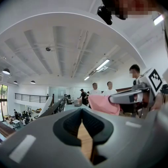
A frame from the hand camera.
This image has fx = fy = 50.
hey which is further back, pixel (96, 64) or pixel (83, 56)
pixel (96, 64)
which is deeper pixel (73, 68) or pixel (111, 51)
pixel (73, 68)
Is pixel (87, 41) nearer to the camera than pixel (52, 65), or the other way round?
pixel (87, 41)
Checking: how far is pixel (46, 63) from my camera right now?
11.1 feet
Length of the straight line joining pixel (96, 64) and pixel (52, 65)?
12.4 feet
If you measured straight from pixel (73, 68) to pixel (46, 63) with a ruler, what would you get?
8.2 feet
